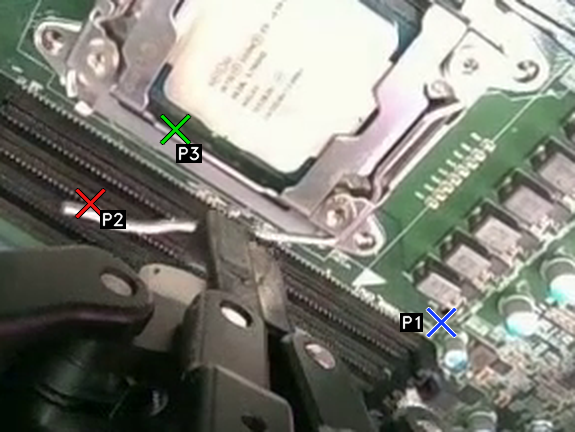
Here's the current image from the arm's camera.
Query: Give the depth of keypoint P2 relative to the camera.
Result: Keypoint P2 sits about 0.214 m away.
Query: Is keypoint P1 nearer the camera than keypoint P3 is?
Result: no
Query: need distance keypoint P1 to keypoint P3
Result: I'd say 0.092 m.
